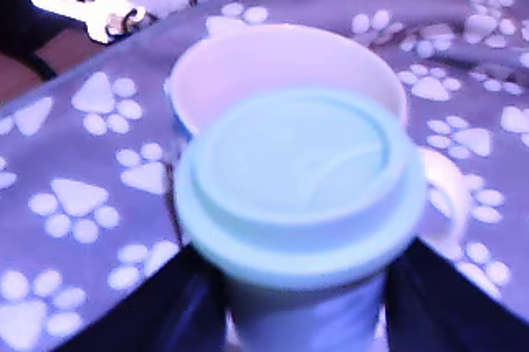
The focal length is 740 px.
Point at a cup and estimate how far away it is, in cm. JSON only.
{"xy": [301, 189], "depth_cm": 10.2}
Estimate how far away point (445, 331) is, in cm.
8.8
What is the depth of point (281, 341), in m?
0.115
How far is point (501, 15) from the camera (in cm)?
42.7
